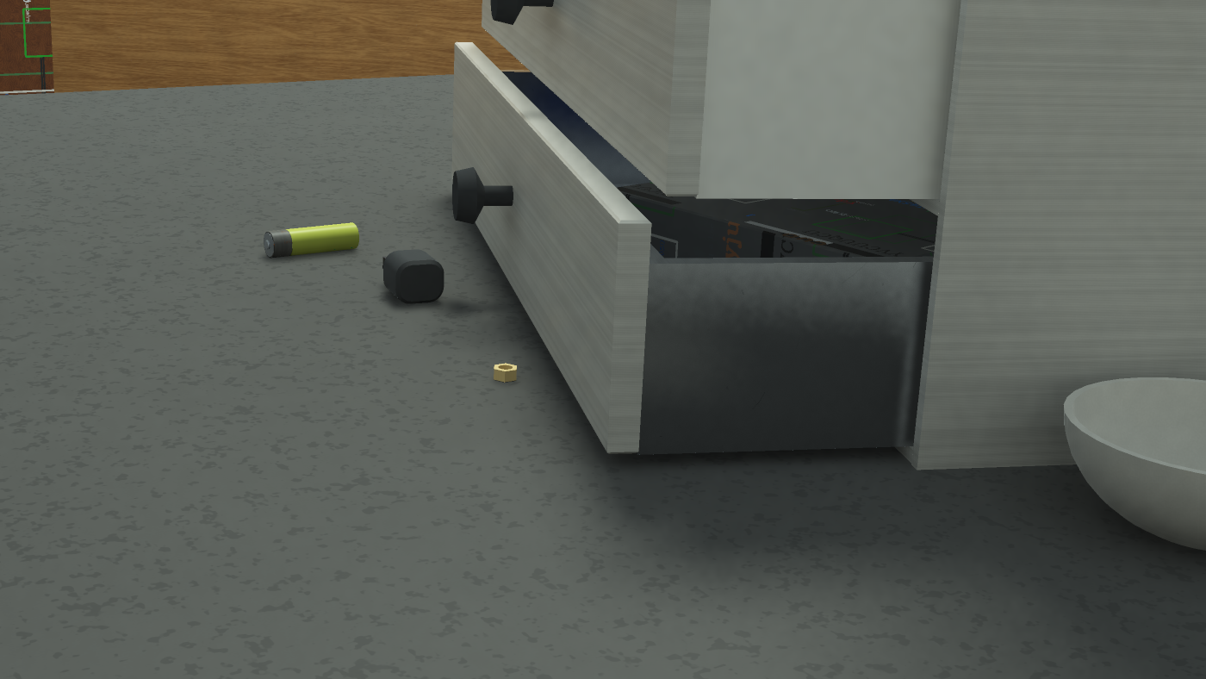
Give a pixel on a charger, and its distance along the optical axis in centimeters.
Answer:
[413, 276], 82.5 centimeters

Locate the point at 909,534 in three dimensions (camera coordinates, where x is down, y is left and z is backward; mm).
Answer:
(67, -106, -587)

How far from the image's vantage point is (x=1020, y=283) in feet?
2.074

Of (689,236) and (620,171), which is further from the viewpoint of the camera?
(620,171)

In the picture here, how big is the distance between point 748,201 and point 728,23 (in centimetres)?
15.8

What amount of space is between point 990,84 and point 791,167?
0.251 feet

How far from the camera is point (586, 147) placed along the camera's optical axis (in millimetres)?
1074

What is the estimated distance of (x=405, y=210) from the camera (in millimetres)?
1023

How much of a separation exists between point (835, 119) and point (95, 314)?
373mm

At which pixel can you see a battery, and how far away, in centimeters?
(311,239), 90.6 centimeters

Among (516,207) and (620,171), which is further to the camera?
(620,171)

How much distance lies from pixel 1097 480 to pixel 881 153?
0.455ft

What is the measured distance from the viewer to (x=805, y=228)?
2.276 ft

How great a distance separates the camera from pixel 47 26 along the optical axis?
281.4cm

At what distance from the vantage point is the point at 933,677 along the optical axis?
0.488 m

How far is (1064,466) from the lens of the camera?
2.158 ft

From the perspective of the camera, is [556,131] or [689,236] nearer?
[689,236]

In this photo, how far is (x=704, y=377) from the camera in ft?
2.063

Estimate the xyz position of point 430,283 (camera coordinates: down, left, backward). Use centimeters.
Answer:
(-2.7, 8.4, -83.0)
